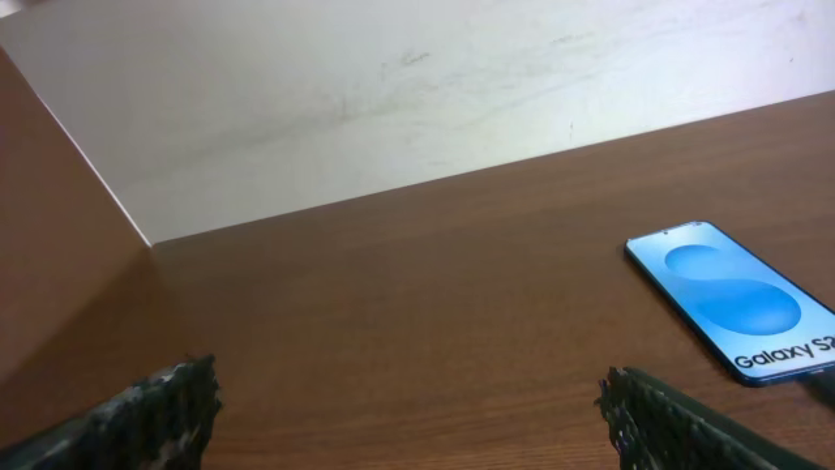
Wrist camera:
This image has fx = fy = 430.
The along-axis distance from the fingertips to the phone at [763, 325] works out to 15 cm.
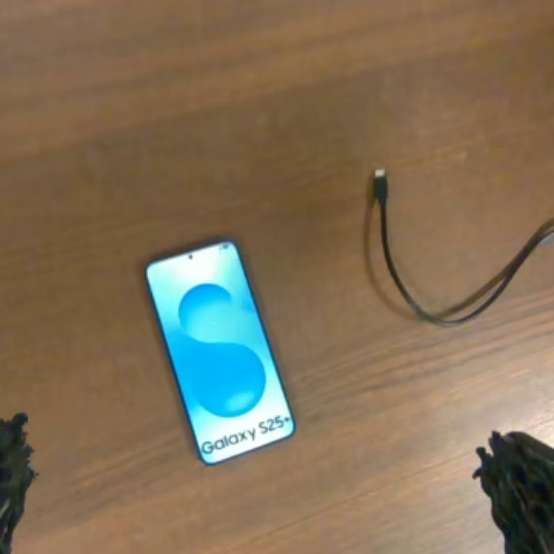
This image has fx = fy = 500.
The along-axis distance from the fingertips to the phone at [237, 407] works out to 22 cm.
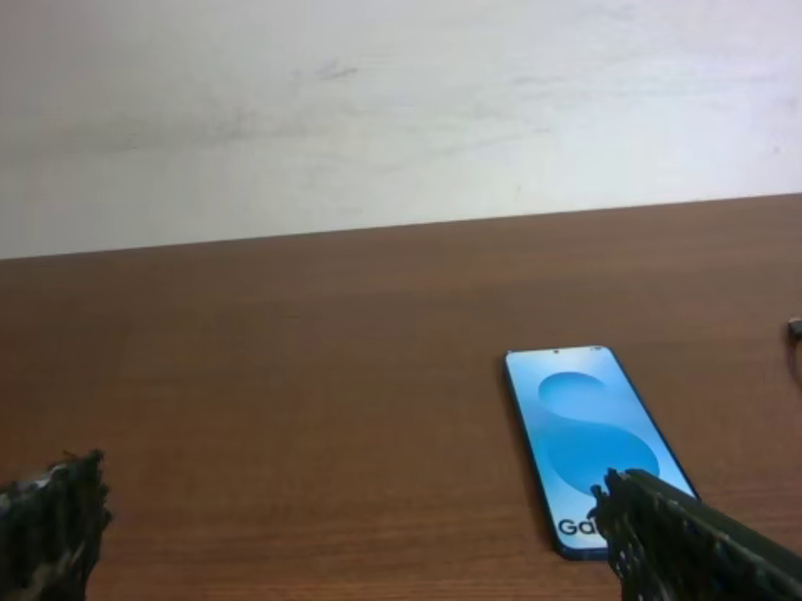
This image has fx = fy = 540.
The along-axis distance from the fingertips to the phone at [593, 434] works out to 18 cm.
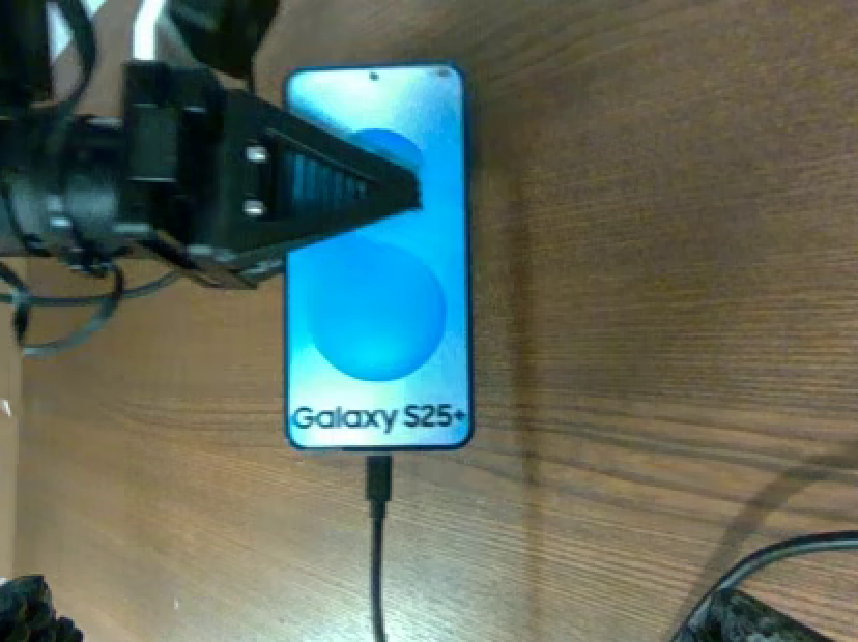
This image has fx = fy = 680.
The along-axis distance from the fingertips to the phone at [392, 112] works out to 18 cm.
